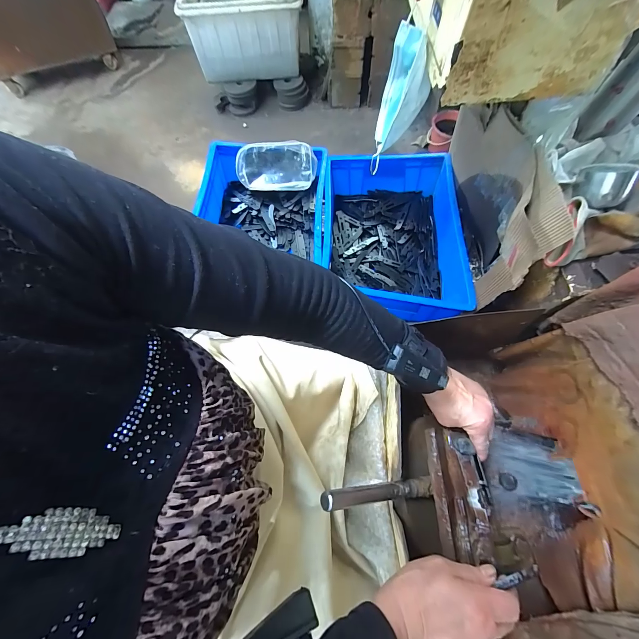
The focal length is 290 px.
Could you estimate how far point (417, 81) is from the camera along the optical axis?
41.2 cm

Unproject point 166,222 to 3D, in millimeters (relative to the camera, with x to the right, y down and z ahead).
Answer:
(-100, -64, 185)

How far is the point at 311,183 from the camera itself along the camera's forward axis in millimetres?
750

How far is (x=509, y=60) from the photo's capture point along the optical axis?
33.2cm

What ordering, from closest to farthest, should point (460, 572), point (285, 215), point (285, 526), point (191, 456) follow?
point (191, 456) → point (460, 572) → point (285, 526) → point (285, 215)

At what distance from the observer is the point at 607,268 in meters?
0.426

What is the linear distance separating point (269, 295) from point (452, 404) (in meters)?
0.298

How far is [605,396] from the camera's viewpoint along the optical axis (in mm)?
355

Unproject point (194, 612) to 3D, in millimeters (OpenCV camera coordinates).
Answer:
(-77, 180, 180)

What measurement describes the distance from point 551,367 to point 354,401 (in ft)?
1.039

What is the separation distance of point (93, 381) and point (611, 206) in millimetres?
612

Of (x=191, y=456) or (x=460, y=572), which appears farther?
(x=460, y=572)

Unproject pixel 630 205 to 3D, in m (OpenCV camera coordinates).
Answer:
(0.438, -0.162, 0.414)

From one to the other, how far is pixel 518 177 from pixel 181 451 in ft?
2.031

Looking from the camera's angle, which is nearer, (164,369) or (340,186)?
(164,369)

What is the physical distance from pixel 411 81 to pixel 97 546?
0.586 m

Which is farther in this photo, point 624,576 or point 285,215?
point 285,215

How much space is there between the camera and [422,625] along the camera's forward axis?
283 millimetres

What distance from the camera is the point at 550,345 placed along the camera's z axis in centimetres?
44.1

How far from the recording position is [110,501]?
0.170 m

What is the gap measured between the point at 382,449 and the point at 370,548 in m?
0.139

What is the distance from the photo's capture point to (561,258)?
0.415m

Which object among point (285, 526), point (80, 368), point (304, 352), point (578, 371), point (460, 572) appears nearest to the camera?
point (80, 368)
